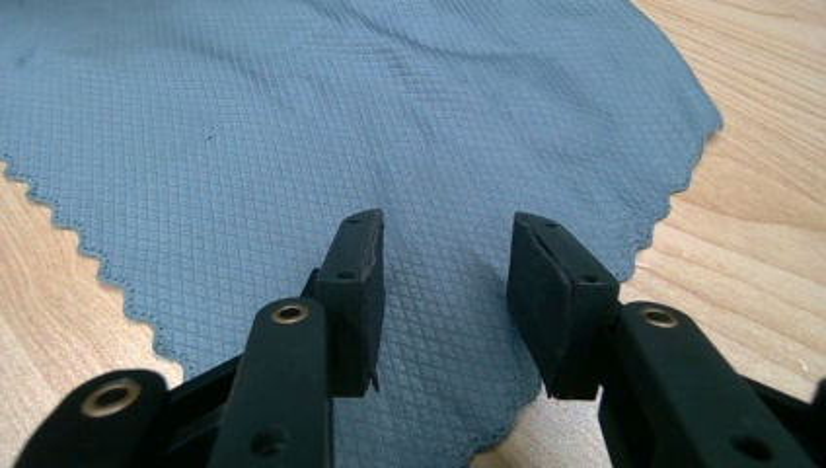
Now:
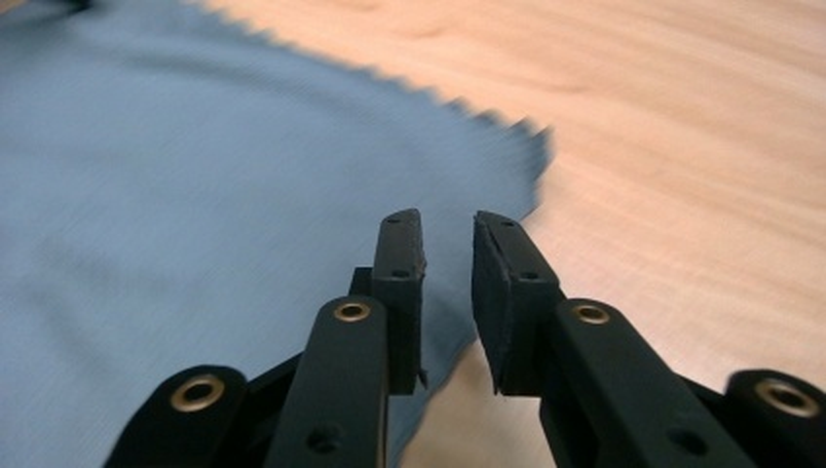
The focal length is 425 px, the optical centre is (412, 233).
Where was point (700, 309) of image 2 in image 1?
out of view
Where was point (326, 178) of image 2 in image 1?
[560, 50]
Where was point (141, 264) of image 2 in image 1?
[406, 87]
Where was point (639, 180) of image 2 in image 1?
out of view
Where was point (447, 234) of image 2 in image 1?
[677, 104]
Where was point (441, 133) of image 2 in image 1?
[660, 32]
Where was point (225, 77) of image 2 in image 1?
out of view
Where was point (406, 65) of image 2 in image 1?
out of view
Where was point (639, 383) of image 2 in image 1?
on the gripper
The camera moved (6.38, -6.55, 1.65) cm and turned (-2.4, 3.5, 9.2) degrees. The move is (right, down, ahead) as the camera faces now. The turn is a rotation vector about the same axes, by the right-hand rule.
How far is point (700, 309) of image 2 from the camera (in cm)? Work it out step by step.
Match in image 1: out of view, so can't triangulate
Depth by eye ~ 12.2 cm
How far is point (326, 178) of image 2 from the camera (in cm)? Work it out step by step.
Match in image 1: (560, 50)
Lens distortion: small
Without the rotation = (560, 50) rotated by (2.4, -3.5, -9.2) degrees = (502, 12)
Shift in x = 502 - 326 = 176 px
Pixels from centre = 502 - 412 = 90 px
Depth = (focal length * move right - pixels from centre * move ahead) / shift = (425 * 6.38 - 90 * 1.65) / 176 = (2711.5 - 148.5) / 176 = 2563 / 176 = 14.6 cm
